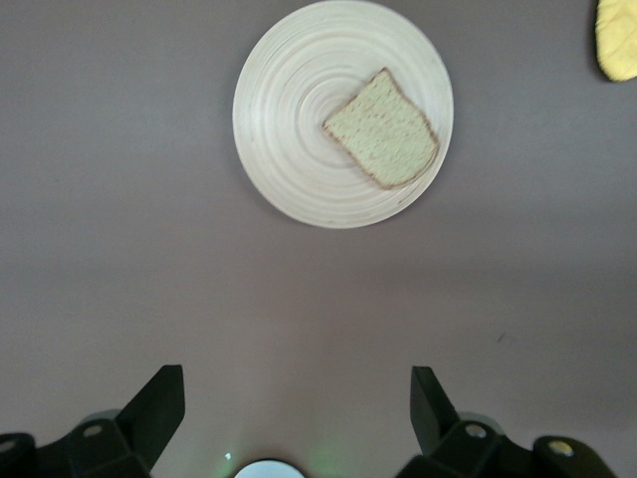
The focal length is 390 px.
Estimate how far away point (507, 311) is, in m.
0.626
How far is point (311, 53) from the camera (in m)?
0.532
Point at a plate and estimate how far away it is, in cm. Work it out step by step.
Pixel: (319, 55)
Opposite edges: (233, 114), (452, 114)
Size in pixels = 452 - 233 = 219 px
True size ≈ 30.6 cm
Distance = focal length · true size / size in pixels = 390 · 30.6 / 219 = 54.5 cm
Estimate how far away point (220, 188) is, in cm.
59.1
